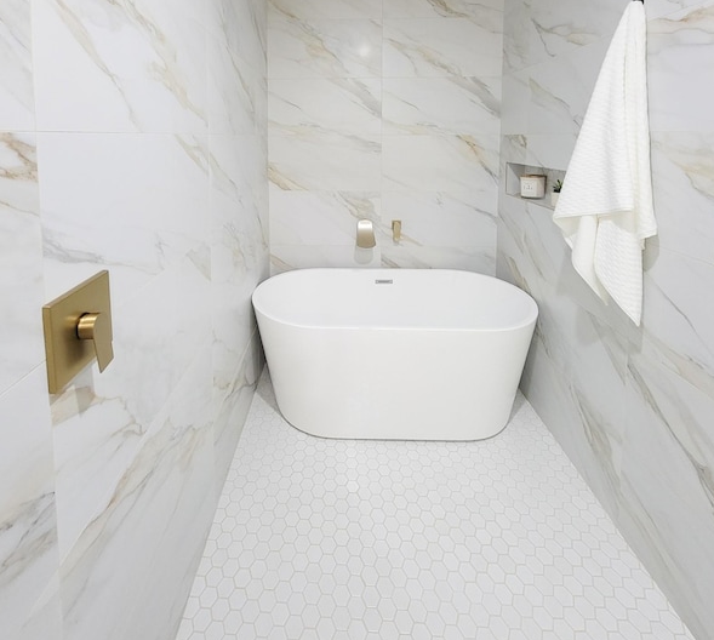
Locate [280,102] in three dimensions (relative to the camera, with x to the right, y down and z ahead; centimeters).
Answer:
(-47, -134, 377)

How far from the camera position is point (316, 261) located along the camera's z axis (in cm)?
396

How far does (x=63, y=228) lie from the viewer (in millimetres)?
1036

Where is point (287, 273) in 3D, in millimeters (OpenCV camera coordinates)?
(-413, -280, 3680)

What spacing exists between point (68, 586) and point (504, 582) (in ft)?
4.56

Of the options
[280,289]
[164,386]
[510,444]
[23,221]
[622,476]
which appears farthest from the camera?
[280,289]

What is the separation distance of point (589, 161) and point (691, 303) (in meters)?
0.63

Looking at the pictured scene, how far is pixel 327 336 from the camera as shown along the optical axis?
9.03 ft

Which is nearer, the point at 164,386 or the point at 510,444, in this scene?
the point at 164,386

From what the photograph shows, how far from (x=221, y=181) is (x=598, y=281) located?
1459 millimetres

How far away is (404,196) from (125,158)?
269cm

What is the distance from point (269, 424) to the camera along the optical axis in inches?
121

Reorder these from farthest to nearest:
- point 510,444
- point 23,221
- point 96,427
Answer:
point 510,444 → point 96,427 → point 23,221

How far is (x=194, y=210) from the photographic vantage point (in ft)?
6.36

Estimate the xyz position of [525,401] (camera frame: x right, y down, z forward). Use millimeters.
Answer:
(915, 444, 3342)

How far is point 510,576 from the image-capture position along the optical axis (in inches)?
79.3

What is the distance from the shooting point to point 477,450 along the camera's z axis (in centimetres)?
283

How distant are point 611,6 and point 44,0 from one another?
78.9 inches

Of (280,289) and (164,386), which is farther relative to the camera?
(280,289)

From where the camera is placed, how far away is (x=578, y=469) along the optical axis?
2.63 metres

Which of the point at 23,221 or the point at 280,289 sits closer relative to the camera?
the point at 23,221

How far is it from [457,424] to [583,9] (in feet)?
6.08

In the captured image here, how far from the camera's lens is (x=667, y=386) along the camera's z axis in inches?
73.9
